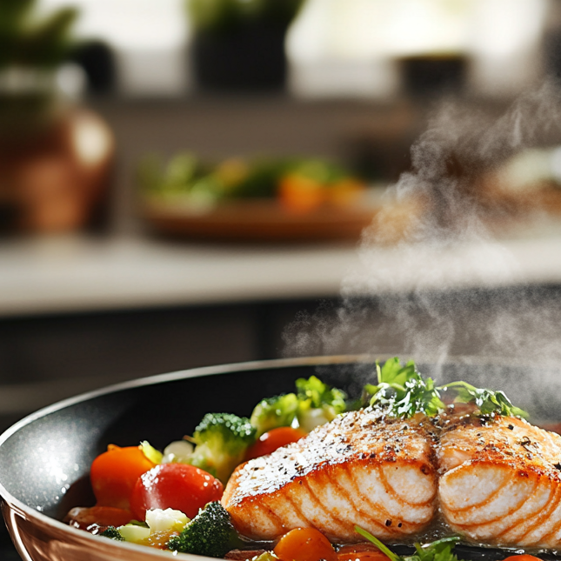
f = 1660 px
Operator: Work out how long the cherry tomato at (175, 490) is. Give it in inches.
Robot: 1.3 inches
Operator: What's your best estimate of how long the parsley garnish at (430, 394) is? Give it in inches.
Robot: 2.3 inches
